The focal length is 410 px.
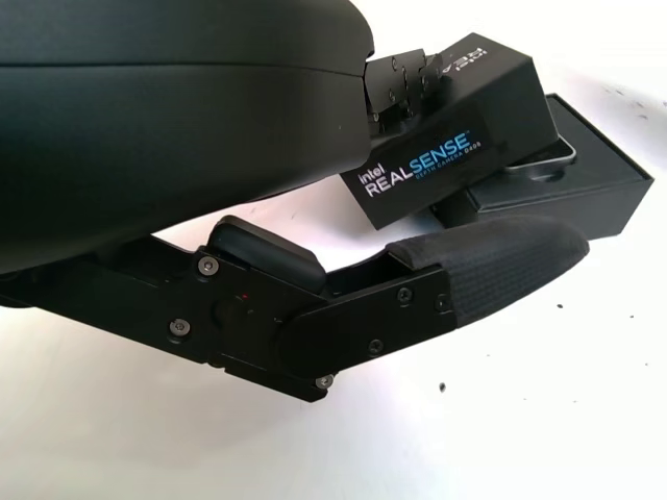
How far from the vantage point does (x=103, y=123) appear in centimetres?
4.9

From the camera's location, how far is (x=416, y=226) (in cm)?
22.1
